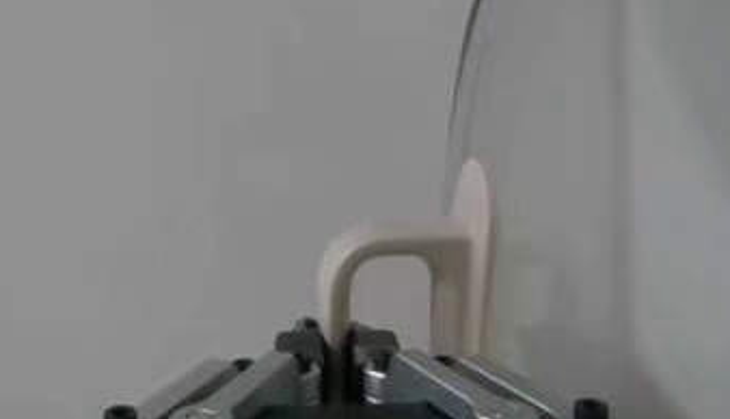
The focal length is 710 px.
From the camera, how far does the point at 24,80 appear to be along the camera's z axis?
1.849 feet

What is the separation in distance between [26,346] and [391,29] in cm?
42.8

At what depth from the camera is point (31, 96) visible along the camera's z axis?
567mm

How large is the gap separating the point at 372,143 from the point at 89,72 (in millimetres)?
243

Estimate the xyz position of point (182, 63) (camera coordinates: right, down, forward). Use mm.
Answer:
(-151, -120, 570)

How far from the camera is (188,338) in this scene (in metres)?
0.630

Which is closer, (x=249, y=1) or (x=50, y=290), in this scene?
(x=249, y=1)

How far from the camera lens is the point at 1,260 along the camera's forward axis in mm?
602

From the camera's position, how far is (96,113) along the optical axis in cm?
57.5

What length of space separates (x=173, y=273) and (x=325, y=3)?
0.869 feet

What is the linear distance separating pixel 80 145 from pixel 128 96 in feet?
0.197

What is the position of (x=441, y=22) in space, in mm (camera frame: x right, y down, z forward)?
(60, -151, 577)

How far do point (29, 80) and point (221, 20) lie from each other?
6.68 inches

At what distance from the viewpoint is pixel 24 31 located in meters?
0.553

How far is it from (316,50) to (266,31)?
0.142 feet

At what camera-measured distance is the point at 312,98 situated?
58.6 cm

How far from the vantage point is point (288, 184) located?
60.4 cm

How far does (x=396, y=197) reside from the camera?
0.607 metres

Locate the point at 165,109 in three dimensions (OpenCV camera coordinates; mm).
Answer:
(-168, -84, 579)
